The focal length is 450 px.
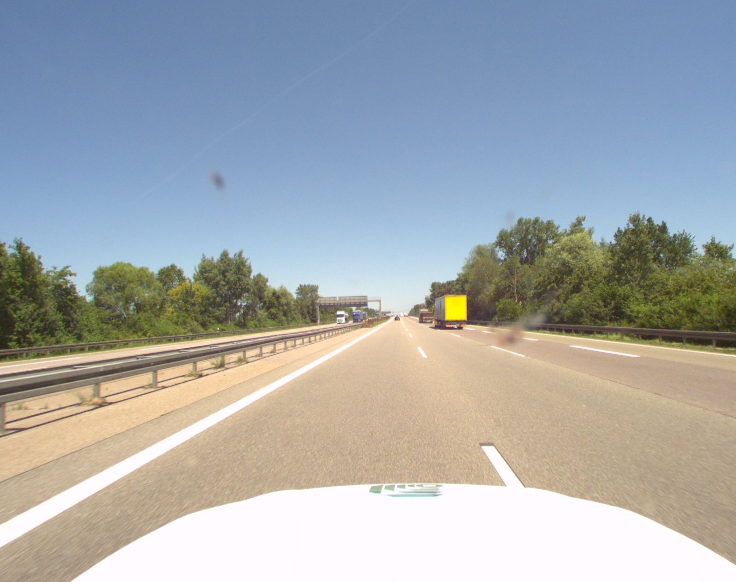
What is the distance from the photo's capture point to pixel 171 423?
6825 millimetres

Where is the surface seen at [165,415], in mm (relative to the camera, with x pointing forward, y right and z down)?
(7464, -3231, 1990)

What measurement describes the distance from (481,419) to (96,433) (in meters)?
5.36

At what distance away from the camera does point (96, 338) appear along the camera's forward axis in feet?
141

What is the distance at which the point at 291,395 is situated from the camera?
8964 millimetres

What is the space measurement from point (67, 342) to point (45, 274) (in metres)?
5.64

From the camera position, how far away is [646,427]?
5.71m

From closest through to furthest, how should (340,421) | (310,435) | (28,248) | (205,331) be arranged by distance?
(310,435)
(340,421)
(28,248)
(205,331)

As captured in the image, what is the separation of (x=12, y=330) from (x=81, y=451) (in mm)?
36648

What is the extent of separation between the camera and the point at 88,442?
5.91 m

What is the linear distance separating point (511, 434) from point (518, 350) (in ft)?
48.2

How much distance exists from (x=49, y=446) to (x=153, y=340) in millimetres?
44882

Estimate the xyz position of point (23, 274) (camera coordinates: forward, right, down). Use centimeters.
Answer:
(3574, -2547, -106)

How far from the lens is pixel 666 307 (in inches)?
959

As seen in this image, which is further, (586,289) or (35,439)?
(586,289)

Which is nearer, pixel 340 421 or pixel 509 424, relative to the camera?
pixel 509 424

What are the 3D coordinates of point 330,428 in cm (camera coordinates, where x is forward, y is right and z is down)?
(614, -49, 187)

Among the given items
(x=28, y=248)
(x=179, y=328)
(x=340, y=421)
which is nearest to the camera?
(x=340, y=421)

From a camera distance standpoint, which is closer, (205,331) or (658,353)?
(658,353)

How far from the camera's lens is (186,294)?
63.4 m

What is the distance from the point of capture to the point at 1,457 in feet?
17.5

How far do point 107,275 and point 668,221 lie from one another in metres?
90.7

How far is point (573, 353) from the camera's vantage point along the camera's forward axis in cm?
1710
